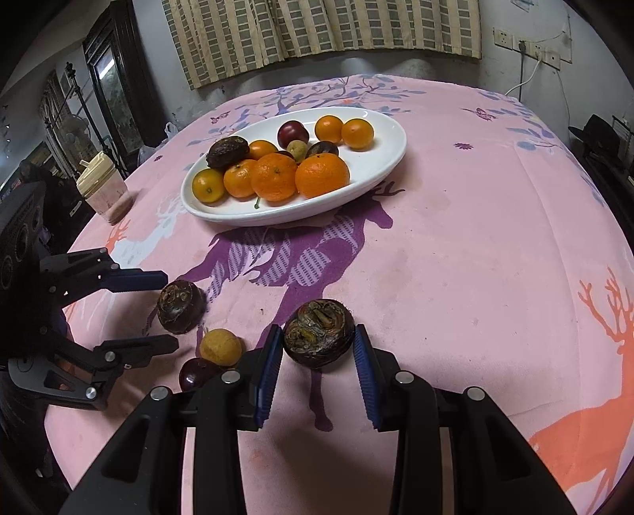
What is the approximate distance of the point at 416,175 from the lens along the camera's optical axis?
8.44 inches

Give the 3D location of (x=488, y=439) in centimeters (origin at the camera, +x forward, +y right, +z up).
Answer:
(4.3, 4.8, -4.8)

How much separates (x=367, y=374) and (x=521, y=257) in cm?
14.9

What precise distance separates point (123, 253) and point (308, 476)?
322mm

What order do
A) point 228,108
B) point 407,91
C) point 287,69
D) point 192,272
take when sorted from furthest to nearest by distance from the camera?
point 287,69
point 228,108
point 407,91
point 192,272

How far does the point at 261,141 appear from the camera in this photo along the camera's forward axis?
0.24m

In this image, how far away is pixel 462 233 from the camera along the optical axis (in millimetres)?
162

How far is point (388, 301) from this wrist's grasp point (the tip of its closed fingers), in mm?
48

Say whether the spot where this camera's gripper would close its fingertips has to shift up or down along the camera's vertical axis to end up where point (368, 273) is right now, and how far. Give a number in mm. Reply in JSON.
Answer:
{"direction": "up", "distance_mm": 34}

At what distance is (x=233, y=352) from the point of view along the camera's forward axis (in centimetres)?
13.0

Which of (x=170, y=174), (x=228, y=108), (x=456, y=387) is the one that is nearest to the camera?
(x=456, y=387)

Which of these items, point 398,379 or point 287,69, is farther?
point 287,69

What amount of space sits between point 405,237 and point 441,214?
0.137ft

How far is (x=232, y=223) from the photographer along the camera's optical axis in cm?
18.5

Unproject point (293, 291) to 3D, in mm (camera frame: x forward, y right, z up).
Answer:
(165, -17, -14)

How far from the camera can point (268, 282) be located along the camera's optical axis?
0.17 metres

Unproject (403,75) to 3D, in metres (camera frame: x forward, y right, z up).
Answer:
(0.739, 0.359, 0.819)

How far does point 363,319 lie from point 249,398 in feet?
0.29

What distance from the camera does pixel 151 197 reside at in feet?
1.05

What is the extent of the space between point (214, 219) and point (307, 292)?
0.09 m

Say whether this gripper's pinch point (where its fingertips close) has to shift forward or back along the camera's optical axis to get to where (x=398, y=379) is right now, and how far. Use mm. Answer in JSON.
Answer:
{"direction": "back", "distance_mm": 53}

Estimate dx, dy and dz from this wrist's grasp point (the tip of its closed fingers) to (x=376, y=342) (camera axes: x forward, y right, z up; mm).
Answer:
(2, 32, -5)

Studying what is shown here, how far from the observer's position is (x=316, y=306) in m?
0.12

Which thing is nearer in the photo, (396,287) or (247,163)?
(396,287)

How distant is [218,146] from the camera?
208 mm

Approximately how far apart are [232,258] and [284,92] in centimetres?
57.3

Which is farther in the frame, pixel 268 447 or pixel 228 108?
pixel 228 108
